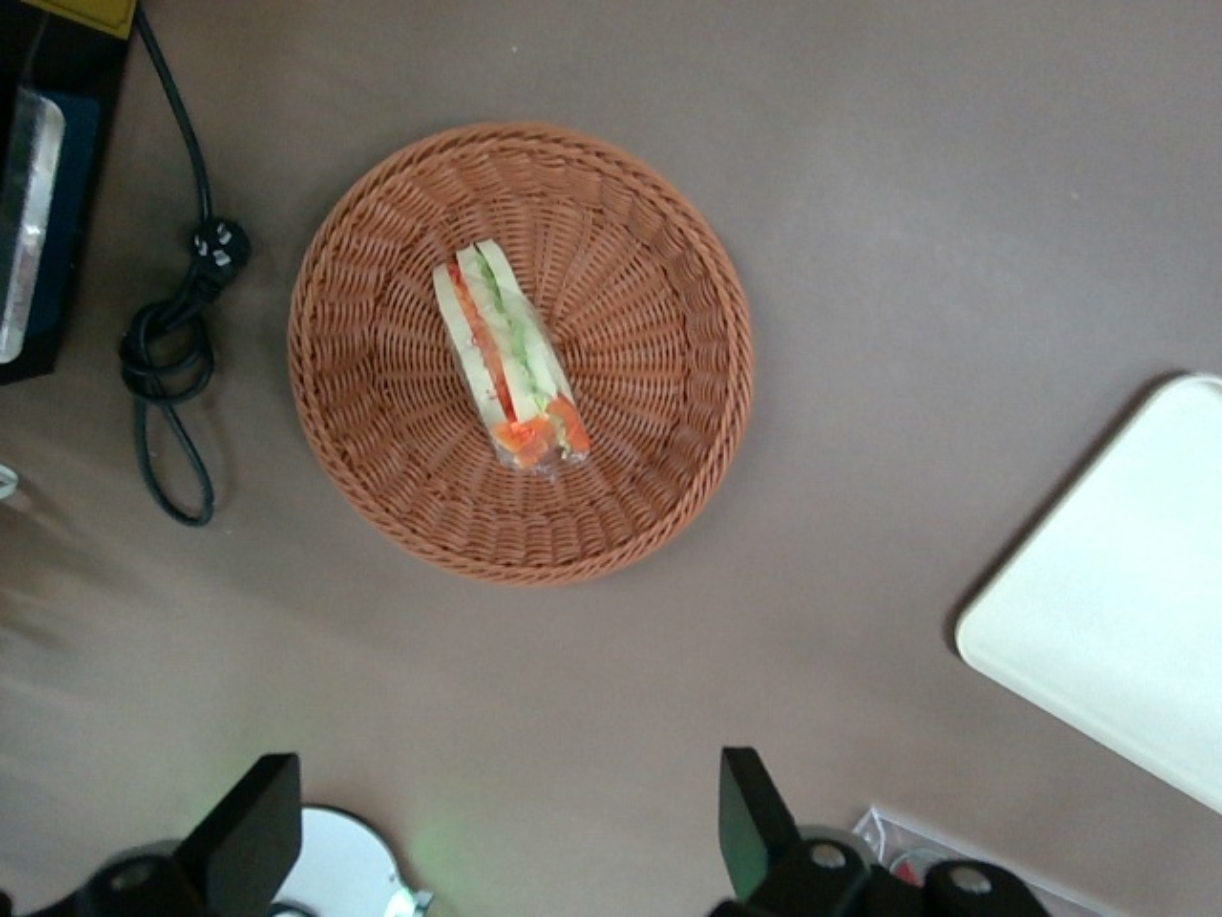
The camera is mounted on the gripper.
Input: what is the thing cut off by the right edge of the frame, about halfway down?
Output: It's a flat white tray or board with rounded corners.
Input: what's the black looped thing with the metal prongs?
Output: It's a power cord with a plug, bundled into a loop.
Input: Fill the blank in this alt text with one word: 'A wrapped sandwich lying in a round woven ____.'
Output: basket
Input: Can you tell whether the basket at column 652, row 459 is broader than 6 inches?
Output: yes
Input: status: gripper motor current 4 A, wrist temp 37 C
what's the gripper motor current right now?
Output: The gripper motor current is 4 A.
